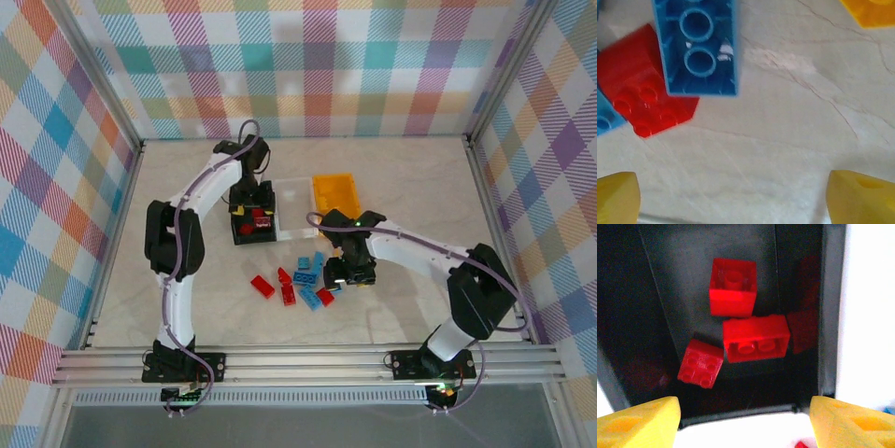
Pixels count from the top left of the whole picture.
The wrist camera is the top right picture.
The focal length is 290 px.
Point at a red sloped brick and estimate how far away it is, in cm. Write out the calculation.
Location: (646, 91)
Edges: (616, 42), (671, 127)
Span in the image = √((671 − 616)² + (127 − 42)²) = 101 px
Actual span ≈ 4.9 cm
Depth = focal length × actual span ÷ span in the image = 290 × 4.9 ÷ 101 = 14.1 cm
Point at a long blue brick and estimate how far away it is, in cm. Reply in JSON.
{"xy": [693, 13], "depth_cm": 11.5}
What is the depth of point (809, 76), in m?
0.14
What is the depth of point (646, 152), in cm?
18.2
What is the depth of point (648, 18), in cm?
13.6
